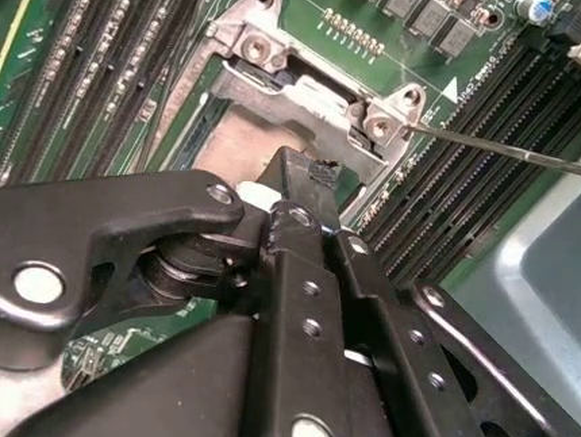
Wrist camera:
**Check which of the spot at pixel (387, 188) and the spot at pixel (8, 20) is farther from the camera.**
the spot at pixel (387, 188)

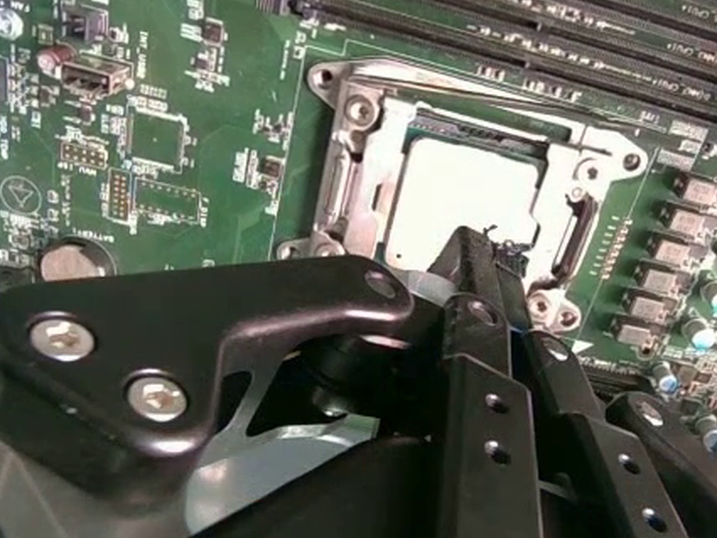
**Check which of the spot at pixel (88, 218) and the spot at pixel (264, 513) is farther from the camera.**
the spot at pixel (88, 218)

